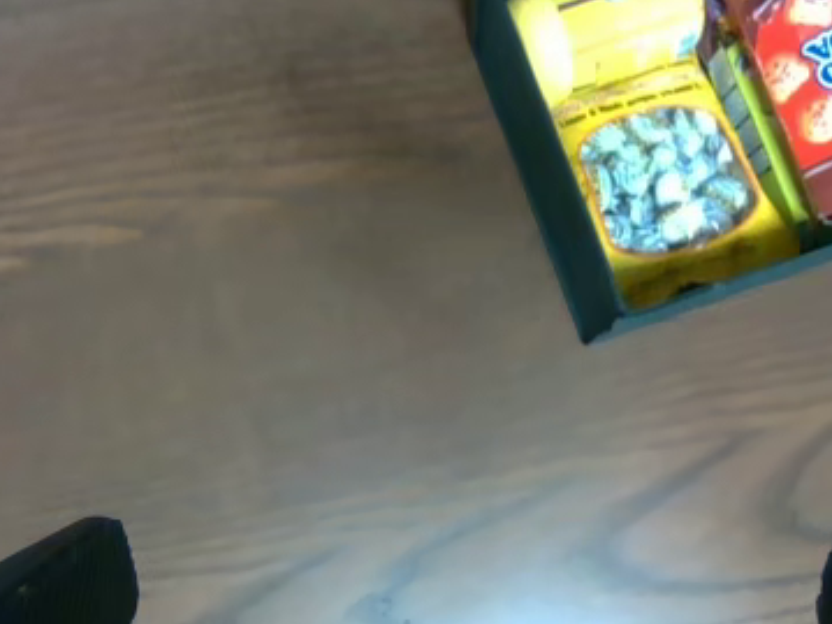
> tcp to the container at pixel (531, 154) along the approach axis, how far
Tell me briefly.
30.1 centimetres.
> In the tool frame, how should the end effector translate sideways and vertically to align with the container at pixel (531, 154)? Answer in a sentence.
It's 3.1 centimetres to the right and 3.1 centimetres down.
